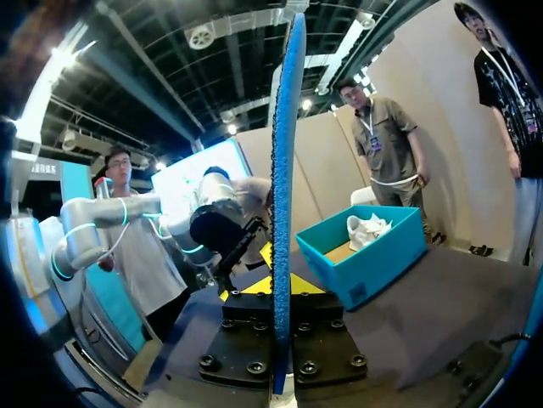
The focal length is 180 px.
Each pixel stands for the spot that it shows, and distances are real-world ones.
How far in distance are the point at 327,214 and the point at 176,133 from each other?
5.62 m

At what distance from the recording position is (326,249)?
730mm

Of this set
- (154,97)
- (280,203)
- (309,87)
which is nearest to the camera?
(280,203)

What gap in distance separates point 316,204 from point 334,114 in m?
1.34

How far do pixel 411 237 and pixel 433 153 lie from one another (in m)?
1.16

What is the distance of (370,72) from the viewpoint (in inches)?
45.83

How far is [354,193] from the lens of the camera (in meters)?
1.83

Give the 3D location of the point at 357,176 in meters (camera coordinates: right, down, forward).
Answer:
(1.043, -0.460, 2.348)

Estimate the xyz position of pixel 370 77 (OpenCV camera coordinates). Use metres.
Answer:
(0.823, -1.246, 1.210)

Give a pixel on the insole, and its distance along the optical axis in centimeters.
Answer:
[284,162], 6.6 centimeters

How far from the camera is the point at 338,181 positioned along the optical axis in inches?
90.74

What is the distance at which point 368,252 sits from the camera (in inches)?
14.02

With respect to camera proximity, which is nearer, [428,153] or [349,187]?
[428,153]

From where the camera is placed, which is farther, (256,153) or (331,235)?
(256,153)

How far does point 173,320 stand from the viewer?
1.904 ft

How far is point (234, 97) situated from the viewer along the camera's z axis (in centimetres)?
478.3

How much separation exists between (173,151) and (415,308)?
22.674 ft

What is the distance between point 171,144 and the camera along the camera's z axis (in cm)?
514.3
